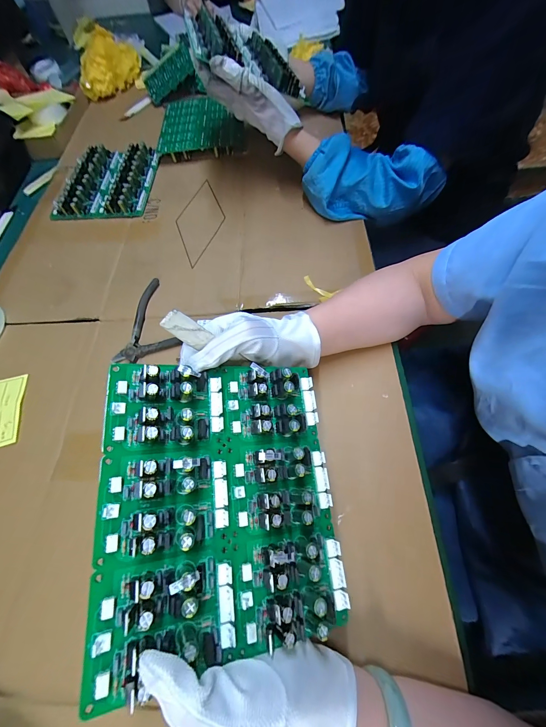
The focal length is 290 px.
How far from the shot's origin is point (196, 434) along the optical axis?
0.238m

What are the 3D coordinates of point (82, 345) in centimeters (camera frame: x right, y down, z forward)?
(-27.5, -2.6, 41.7)

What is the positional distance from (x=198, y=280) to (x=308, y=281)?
17.0cm

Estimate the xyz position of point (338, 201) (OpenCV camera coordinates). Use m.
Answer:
(0.109, -0.271, 0.484)

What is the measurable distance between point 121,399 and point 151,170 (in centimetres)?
54.8

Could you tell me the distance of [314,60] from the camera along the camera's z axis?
0.614 m

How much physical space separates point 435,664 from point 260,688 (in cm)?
16.8

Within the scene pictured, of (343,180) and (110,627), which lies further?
(343,180)

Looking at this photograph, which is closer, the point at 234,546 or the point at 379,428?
the point at 234,546

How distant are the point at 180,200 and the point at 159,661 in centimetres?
61.2

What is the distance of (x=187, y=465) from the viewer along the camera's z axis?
0.208 meters

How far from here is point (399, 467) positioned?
0.326 m

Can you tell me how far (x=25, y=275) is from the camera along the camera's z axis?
1.562 ft

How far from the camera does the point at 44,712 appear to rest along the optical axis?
9.74 inches

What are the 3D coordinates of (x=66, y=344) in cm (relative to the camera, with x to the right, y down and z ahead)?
(-29.8, -2.8, 41.8)

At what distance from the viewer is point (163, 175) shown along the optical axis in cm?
57.5

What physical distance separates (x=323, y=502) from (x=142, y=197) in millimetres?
585

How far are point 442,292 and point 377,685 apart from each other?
35.2cm

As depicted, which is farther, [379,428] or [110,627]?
[379,428]

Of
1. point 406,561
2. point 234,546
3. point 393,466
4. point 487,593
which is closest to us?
point 234,546

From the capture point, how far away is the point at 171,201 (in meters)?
0.543

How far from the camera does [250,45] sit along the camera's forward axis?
504mm

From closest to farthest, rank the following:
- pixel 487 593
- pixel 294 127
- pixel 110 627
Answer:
pixel 110 627 < pixel 487 593 < pixel 294 127
